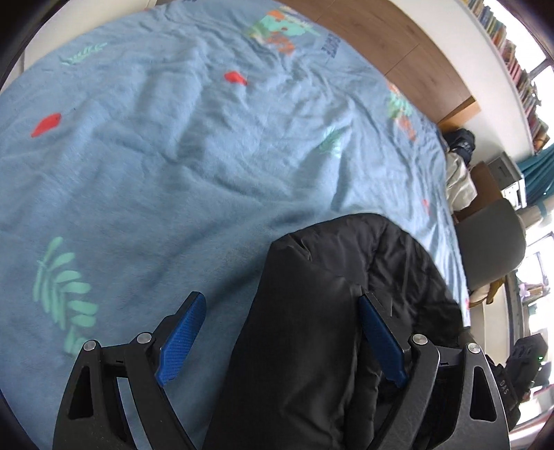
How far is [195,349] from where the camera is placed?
0.417 ft

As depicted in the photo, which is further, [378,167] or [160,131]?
[378,167]

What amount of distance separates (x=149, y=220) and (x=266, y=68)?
1.375 feet

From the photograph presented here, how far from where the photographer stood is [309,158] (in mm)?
279

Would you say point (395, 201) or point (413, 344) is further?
point (395, 201)

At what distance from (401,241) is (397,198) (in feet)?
0.754

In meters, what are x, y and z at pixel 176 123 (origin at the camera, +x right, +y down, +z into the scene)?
(-0.118, -0.127, 0.195)

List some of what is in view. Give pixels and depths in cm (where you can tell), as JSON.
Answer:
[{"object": "blue patterned bed cover", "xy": [173, 156], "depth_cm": 17.9}, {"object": "grey chair", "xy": [492, 242]}, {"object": "black padded hooded jacket", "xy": [332, 312], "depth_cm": 10.7}]

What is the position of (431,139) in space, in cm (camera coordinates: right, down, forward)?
(78.1, -50.0, 81.5)

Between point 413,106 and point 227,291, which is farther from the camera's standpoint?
point 413,106

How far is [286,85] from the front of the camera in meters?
0.358

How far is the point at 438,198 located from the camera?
0.669 meters

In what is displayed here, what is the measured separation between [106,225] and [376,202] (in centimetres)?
37.2

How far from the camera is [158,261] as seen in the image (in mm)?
138

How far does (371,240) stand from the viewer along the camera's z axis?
0.647 feet

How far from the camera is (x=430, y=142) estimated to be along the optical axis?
791 millimetres

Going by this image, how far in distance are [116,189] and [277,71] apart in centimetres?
43.1

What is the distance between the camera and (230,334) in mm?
144
